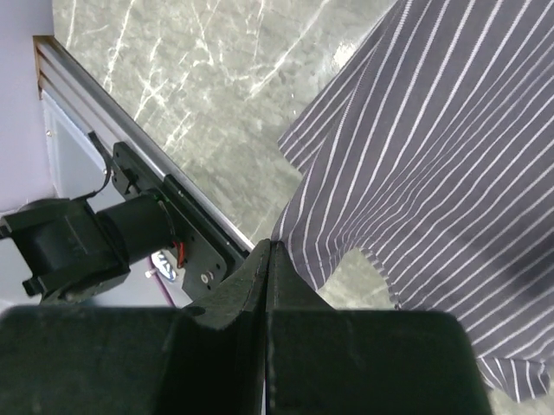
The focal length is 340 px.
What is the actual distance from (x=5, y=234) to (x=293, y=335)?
11.70 inches

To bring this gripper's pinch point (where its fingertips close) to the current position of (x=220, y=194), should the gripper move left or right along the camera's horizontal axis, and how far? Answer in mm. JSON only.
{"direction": "left", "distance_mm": 53}

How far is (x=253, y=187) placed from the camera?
0.924 ft

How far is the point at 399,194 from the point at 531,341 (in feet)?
0.332

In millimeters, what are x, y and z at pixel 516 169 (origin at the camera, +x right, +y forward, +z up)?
(111, 161, 17)

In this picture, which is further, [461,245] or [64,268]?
[64,268]

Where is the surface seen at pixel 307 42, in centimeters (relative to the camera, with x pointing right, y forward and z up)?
(1.5, 20.6, 9.9)

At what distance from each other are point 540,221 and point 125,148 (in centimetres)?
38.1

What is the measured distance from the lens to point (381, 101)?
168 millimetres

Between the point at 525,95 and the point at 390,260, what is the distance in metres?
0.113

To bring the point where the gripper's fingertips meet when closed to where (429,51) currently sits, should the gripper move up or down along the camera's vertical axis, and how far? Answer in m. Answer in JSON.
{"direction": "up", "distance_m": 0.090}

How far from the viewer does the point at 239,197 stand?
0.299 meters

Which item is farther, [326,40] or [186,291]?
[186,291]

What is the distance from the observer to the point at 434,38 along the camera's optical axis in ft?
0.504

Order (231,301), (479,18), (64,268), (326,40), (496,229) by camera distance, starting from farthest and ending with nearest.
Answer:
(64,268), (326,40), (496,229), (479,18), (231,301)

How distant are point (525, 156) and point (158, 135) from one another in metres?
0.307

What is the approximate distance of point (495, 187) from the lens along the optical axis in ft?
0.558

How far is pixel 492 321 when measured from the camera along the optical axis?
0.608 ft

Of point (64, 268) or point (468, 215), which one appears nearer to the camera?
point (468, 215)

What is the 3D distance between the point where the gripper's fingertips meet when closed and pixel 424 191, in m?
0.098

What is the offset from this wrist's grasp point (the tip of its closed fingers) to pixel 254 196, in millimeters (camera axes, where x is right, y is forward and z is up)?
(-19, 136, 26)

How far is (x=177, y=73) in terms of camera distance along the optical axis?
29.2cm

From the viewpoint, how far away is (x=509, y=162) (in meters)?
0.162

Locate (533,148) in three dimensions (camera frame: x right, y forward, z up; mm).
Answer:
(114, 154, 26)

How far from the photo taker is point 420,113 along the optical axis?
0.168 metres

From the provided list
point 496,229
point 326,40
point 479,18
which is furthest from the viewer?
point 326,40

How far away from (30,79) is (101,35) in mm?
203
